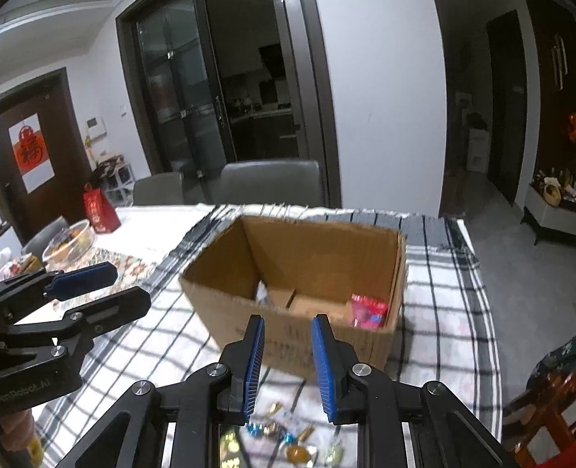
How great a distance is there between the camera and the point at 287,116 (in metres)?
3.153

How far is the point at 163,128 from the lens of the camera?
5.772 ft

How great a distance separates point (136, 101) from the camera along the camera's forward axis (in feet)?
5.120

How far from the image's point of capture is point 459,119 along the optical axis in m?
2.505

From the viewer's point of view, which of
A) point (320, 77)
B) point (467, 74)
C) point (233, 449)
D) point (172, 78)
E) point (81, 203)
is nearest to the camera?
point (233, 449)

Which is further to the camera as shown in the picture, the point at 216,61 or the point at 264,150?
the point at 264,150

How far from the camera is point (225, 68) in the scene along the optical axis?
124.75 inches

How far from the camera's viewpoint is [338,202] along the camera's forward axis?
59.18 inches

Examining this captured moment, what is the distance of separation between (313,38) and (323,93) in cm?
32.2

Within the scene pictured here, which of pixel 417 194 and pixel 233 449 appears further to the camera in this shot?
pixel 417 194

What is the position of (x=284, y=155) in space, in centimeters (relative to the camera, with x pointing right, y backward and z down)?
(-4.6, -348.0, -112.1)

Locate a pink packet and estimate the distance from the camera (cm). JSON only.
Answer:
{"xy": [368, 310], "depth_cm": 33.5}

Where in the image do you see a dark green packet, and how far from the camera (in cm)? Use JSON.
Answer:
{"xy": [233, 455], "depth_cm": 19.8}

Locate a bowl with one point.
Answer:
(69, 239)

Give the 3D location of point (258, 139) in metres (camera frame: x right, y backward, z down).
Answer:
(-0.424, -3.483, -1.374)

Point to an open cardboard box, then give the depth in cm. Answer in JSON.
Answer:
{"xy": [218, 304], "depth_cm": 24.6}

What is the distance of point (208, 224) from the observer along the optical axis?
70.6 cm

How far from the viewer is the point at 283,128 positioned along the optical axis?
326.8cm

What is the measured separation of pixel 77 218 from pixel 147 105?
117.4cm

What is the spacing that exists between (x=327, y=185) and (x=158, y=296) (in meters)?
1.195

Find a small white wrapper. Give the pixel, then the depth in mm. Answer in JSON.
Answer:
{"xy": [261, 292], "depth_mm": 398}

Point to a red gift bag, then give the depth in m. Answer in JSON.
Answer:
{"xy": [99, 211], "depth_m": 0.779}

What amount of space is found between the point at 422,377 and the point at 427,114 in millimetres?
1212
